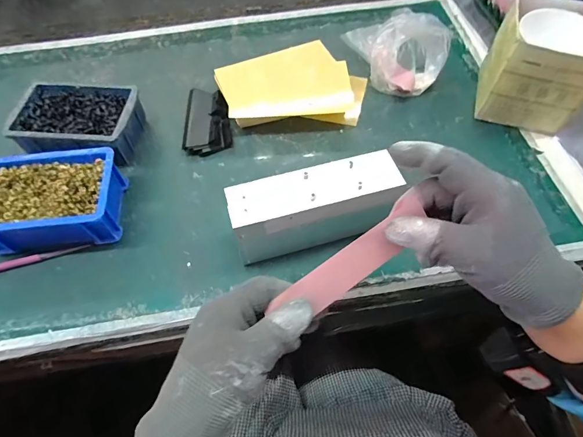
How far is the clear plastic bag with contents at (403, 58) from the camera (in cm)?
50.5
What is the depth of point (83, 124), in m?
0.442
